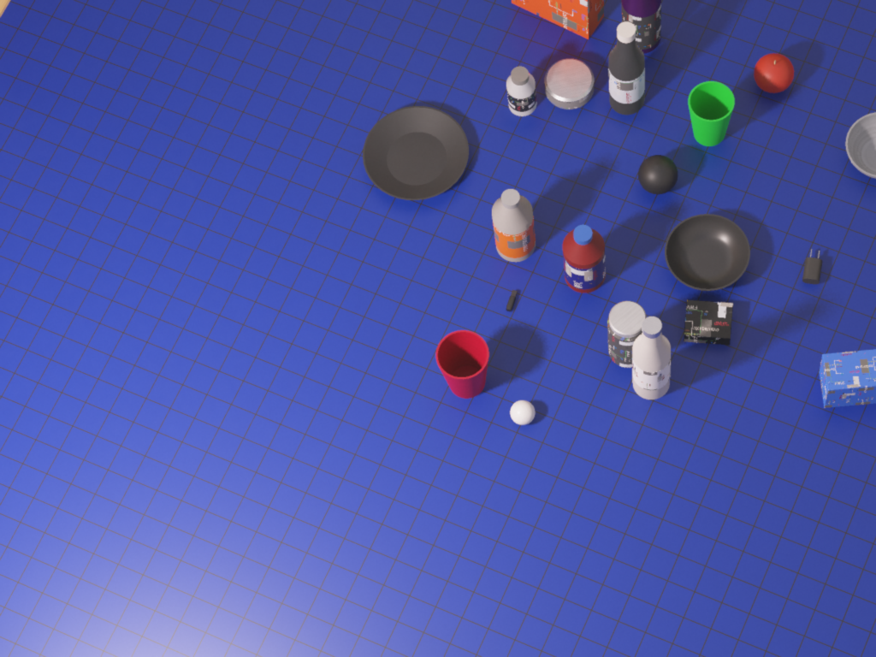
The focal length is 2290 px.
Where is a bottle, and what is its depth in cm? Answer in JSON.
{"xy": [513, 226], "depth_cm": 370.6}
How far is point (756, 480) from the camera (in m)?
3.63
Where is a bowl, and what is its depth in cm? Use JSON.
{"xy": [707, 252], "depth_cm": 379.4}
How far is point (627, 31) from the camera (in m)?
3.71
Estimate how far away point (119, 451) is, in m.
3.74
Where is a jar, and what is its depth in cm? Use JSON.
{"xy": [624, 331], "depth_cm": 360.7}
